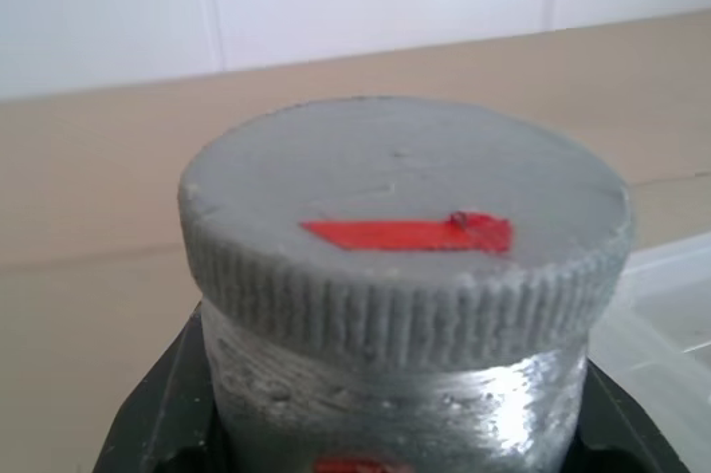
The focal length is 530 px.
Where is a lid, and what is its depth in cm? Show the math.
Pixel: (403, 229)
Edges: (183, 233), (631, 233)
Size in the image = 631 − 183 = 448 px
Physical size ≈ 4.7 cm
Depth = focal length × physical size ÷ size in the image = 530 × 4.7 ÷ 448 = 5.6 cm
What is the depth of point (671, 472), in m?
0.058
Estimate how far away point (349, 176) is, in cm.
6.0
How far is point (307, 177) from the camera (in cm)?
6.0
